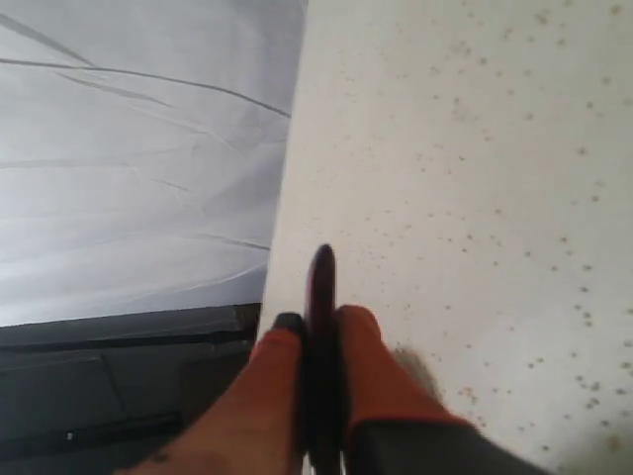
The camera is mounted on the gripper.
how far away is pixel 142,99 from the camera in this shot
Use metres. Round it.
I'd estimate 0.59 m.
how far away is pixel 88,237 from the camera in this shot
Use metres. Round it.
I'd estimate 0.78 m.
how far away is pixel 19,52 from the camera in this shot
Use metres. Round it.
I'd estimate 0.50 m.
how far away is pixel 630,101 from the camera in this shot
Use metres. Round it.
I'd estimate 0.12 m.
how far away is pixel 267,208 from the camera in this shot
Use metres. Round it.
I'd estimate 0.82 m.
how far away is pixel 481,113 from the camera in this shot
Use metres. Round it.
I'd estimate 0.18 m.
